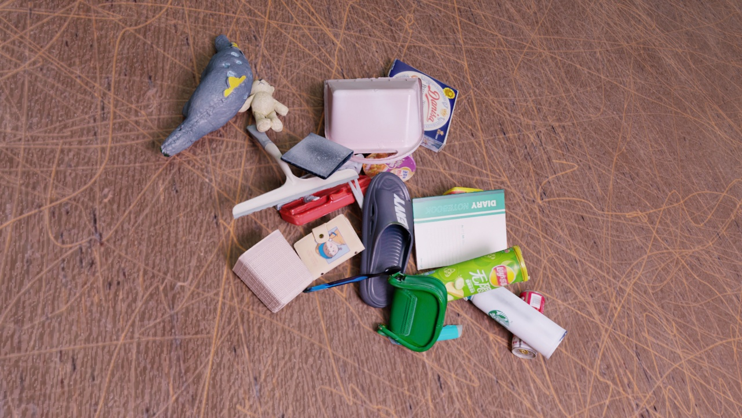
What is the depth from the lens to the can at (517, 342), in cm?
110.5
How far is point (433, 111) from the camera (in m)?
1.244
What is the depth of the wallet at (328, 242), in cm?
101.1
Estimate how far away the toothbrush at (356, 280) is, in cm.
98.2
